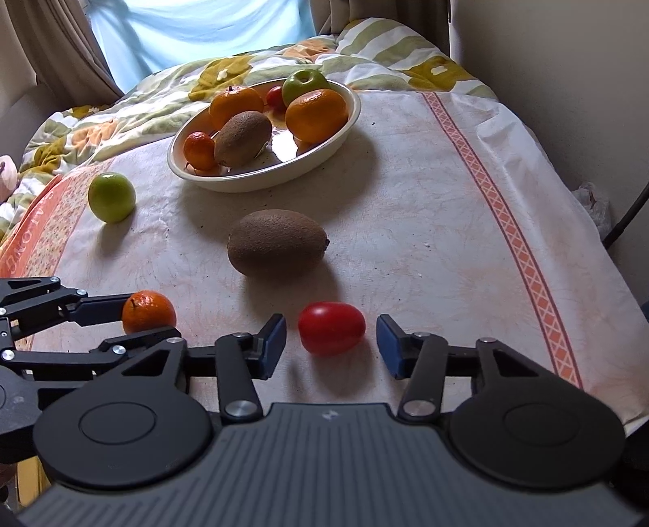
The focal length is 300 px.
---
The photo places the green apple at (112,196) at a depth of 24.4 cm.
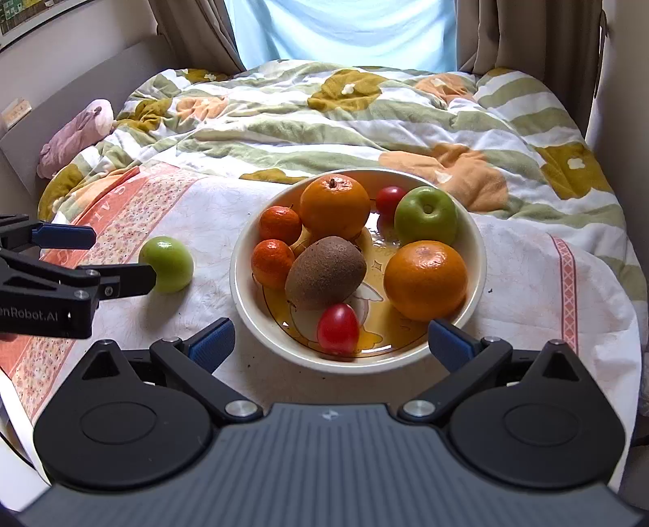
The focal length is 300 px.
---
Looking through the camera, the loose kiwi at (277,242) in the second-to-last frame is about 17.7 cm away.
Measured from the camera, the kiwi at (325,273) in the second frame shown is 20.5 cm away.
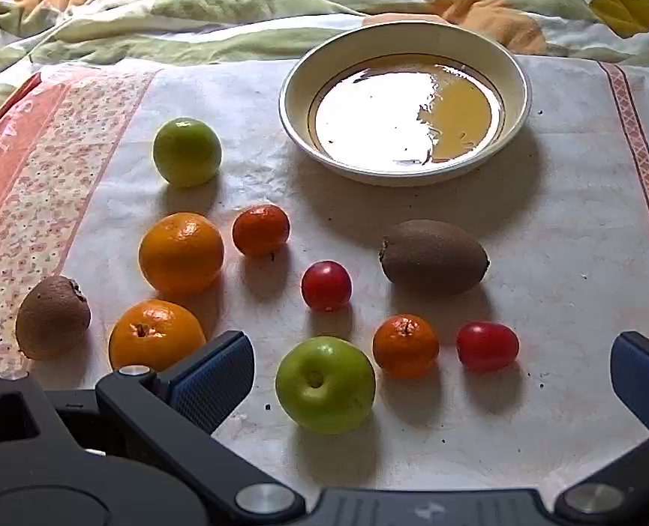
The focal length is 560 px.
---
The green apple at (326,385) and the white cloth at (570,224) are 20.8 cm apart.
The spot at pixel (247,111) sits 48.5 cm from the camera.
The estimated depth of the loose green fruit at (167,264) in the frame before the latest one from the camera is 24.1 cm.
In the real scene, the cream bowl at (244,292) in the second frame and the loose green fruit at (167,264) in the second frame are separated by 8.5 cm, point to point.
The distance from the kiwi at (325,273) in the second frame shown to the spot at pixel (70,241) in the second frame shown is 20.3 cm.
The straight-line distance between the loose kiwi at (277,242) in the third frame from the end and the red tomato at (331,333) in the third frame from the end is 6.9 cm.
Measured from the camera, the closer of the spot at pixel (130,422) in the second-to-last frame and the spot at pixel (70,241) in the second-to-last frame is the spot at pixel (130,422) in the second-to-last frame.
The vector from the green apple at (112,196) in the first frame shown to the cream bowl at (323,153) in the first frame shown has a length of 21.5 cm.
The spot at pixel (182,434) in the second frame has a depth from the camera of 4.5 cm.
